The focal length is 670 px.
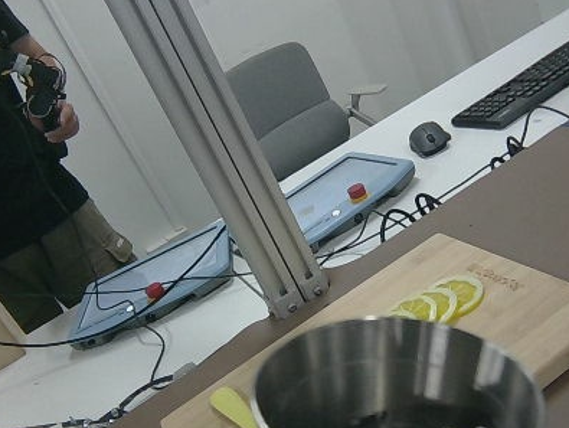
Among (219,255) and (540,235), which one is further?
(219,255)

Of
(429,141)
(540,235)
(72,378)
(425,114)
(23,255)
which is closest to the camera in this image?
(540,235)

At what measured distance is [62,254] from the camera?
1.565 m

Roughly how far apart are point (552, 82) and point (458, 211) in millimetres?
594

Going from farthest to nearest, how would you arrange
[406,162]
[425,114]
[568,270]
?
[425,114]
[406,162]
[568,270]

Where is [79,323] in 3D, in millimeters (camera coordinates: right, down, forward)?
(-345, 186, 1155)

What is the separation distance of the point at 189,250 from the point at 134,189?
4.782ft

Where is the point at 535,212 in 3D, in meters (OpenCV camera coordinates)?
(0.253, -0.002, 0.661)

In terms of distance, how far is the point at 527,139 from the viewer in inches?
42.43

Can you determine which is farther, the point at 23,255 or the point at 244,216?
the point at 23,255

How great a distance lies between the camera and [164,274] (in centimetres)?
117.4

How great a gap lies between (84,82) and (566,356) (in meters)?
2.289

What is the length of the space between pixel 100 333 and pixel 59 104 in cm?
46.7

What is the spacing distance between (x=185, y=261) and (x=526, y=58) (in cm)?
85.8

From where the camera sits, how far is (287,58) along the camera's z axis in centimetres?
235.6

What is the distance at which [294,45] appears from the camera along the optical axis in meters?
2.373

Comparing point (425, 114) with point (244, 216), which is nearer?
point (244, 216)

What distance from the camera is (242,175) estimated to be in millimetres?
645

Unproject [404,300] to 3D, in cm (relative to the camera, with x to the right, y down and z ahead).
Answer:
(10.4, 7.5, 57.7)

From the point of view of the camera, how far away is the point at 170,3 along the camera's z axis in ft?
1.947

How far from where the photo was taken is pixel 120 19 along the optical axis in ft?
1.920

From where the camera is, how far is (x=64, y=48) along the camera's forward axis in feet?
7.969

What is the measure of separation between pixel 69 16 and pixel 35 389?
1678 mm
